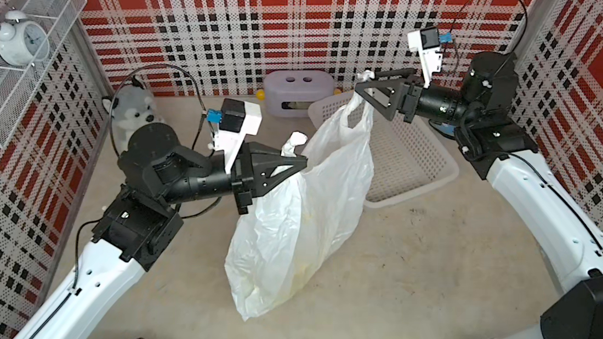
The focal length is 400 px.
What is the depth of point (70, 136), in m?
1.055
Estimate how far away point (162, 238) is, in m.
0.489
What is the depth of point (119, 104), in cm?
94.7
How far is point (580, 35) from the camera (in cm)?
91.0
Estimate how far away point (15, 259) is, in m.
0.839
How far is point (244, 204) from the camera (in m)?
0.525
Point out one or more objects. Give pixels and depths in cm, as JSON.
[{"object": "white alarm clock", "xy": [21, 41], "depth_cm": 70.8}]
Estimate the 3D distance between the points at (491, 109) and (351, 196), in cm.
28.3
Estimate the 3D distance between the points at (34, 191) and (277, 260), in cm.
62.7
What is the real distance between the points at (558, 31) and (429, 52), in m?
0.579
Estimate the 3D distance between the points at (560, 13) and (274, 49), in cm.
72.6
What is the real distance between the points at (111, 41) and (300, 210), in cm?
81.5
